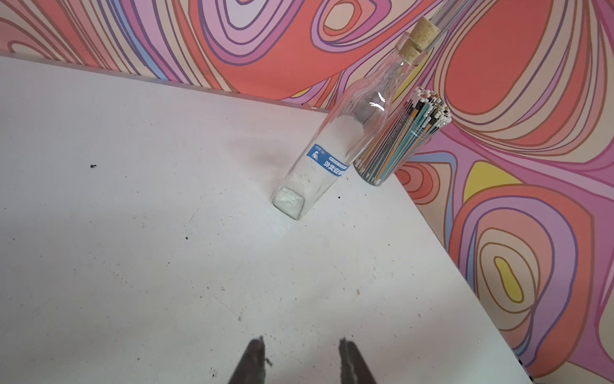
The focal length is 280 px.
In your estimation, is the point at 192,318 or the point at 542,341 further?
the point at 542,341

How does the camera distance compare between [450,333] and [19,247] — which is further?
[450,333]

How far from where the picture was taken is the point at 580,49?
20.13 inches

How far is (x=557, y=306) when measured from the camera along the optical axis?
54.3cm

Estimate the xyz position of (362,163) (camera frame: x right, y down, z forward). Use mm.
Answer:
(116, -55, 592)

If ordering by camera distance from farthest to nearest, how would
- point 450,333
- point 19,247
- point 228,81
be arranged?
point 228,81 → point 450,333 → point 19,247

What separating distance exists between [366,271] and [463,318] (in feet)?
0.739

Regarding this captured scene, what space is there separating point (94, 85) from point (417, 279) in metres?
0.572

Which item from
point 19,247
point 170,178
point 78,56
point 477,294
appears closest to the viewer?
point 19,247

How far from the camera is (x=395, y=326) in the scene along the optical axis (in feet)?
1.322

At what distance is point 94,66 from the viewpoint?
397mm

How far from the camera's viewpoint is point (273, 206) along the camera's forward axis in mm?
410

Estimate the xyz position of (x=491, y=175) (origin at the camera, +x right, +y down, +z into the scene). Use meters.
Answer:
(0.400, -0.032, 0.614)

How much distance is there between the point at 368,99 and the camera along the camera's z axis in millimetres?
296

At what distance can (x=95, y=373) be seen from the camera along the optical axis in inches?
8.06

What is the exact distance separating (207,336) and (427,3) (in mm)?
735

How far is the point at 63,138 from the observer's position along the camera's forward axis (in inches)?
11.73

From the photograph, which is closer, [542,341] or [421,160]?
[542,341]

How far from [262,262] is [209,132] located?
212 millimetres

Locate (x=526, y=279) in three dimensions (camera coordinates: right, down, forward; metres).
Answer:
(0.450, 0.170, 0.575)

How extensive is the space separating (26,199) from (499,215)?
765 millimetres

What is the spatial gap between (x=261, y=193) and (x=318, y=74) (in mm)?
348

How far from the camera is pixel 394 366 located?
36.1cm
